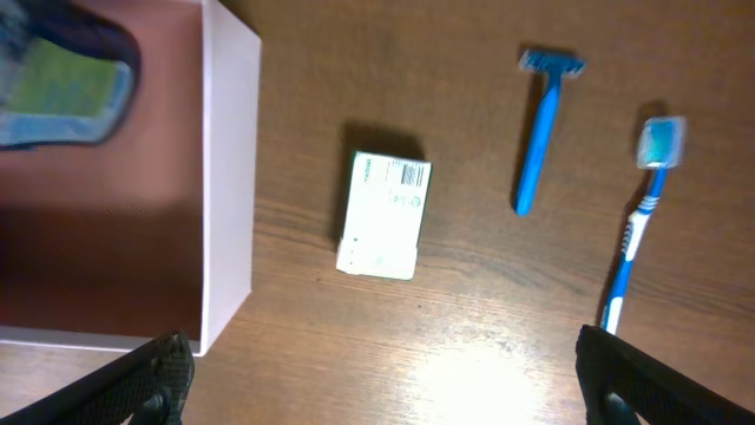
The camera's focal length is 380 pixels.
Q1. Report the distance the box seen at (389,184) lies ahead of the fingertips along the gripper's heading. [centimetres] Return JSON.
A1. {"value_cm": 17.3}

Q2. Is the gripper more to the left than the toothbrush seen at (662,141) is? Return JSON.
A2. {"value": true}

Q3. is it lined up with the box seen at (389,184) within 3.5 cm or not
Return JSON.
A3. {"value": true}

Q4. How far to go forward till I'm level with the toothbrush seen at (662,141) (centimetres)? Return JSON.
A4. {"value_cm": 20.0}

